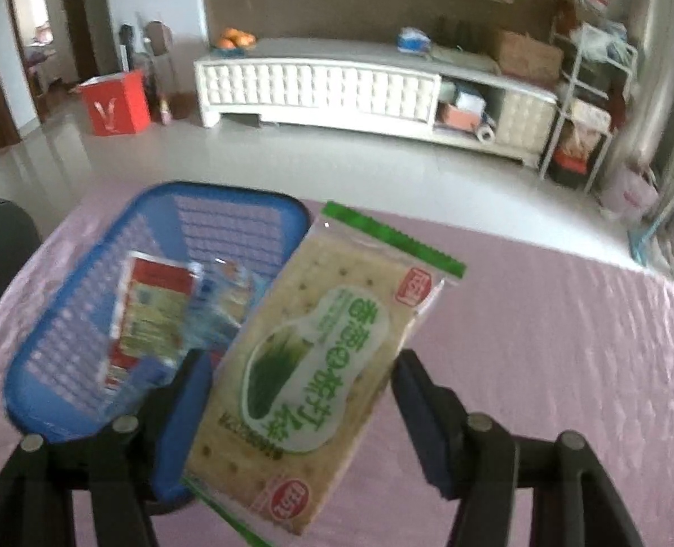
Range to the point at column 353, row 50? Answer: 49.1 in
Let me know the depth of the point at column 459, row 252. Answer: 16.7 in
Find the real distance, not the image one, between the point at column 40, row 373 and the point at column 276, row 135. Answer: 57.4 in
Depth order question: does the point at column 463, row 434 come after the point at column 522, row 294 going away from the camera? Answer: No
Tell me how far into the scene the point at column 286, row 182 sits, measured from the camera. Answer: 48.3 in
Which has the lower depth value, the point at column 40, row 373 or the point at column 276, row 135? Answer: The point at column 40, row 373
